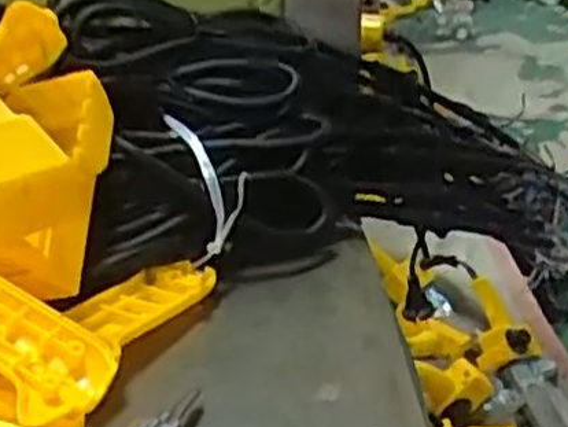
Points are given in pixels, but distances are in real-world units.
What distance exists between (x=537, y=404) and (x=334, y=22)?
0.999 meters

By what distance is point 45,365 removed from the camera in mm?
394

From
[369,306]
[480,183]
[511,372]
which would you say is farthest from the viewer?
[511,372]

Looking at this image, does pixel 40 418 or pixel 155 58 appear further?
pixel 155 58

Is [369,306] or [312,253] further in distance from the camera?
[312,253]

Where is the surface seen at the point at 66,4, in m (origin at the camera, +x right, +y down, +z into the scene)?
(-0.128, -0.123, 0.586)

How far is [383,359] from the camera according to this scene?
472 mm

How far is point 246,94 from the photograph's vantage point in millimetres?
576

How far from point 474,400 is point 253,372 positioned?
0.885 m

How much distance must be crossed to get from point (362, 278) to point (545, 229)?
0.201 metres

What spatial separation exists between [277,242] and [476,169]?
188mm

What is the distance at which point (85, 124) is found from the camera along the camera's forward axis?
0.492 metres

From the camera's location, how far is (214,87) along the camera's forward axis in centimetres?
57.7

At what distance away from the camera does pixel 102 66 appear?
22.69 inches

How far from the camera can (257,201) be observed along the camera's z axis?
0.541 meters

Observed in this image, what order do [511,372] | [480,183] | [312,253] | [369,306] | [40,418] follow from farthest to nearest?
[511,372] > [480,183] > [312,253] > [369,306] > [40,418]

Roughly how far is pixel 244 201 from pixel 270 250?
33mm

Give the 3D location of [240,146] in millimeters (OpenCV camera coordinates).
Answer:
(-25, -39, 560)

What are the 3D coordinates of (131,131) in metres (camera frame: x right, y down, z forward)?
(-0.088, -0.047, 0.563)

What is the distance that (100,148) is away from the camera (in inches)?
19.59

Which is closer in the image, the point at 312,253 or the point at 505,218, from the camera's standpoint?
the point at 312,253

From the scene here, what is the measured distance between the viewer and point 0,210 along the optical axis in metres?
0.426

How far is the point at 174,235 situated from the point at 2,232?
11.3 centimetres
